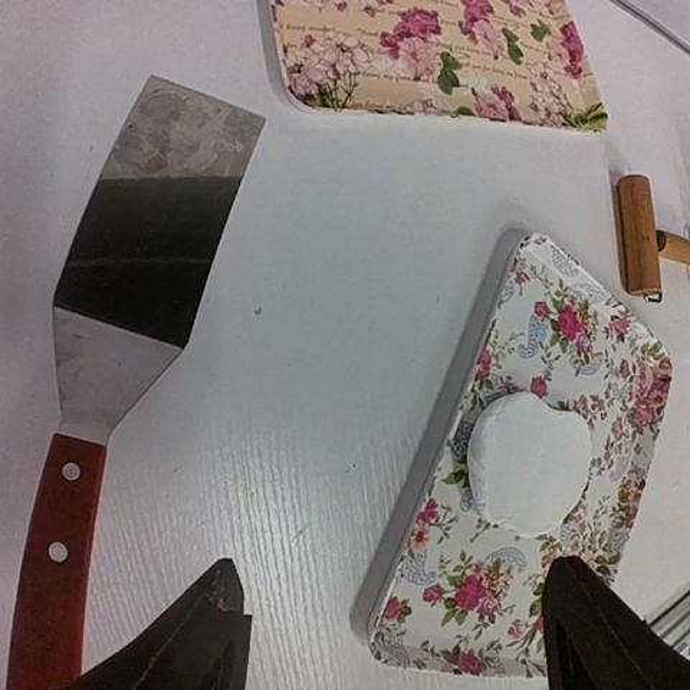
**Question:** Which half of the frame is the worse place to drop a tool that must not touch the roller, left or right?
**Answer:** right

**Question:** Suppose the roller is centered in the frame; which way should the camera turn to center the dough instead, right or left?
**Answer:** left

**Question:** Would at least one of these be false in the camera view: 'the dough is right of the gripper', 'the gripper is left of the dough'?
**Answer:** no

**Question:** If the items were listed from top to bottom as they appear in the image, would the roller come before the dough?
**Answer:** yes

